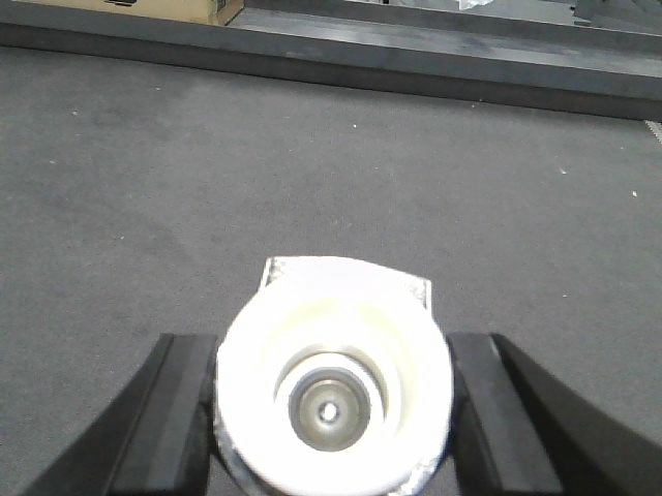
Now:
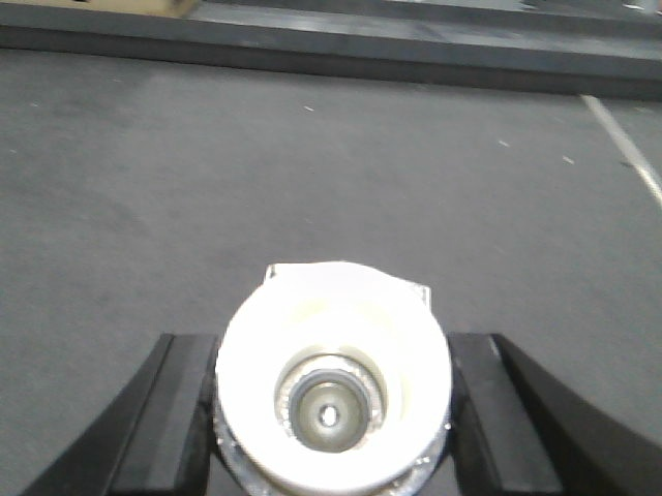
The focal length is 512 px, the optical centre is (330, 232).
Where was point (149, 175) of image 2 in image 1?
[190, 193]
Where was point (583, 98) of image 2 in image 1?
[649, 124]
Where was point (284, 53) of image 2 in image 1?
[330, 65]
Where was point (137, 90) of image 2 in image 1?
[178, 100]
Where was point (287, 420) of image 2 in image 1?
moved
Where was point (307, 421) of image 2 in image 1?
moved
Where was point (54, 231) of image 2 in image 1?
[91, 253]
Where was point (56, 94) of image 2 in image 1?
[96, 102]
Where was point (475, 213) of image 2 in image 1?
[533, 249]
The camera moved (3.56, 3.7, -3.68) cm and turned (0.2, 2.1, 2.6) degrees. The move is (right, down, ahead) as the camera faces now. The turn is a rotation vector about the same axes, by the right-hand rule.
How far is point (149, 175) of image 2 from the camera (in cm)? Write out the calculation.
In image 1: (190, 193)
Lens distortion: small
Corrected for the turn = (190, 193) rotated by (-0.2, -2.1, -2.6) degrees = (168, 201)
Parallax in y = 201 - 175 = 26 px
Pixels from centre = 201 - 232 = -31 px
Depth = (focal length * move down - pixels from centre * move ahead) / parallax = (512 * 3.7 - (-31) * (-3.68)) / 26 = (1894.4 - 114.08) / 26 = 1780.32 / 26 = 68.5 cm
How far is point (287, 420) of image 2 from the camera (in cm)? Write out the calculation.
In image 1: it moved, so can't triangulate
Estimated depth ≈ 10.7 cm
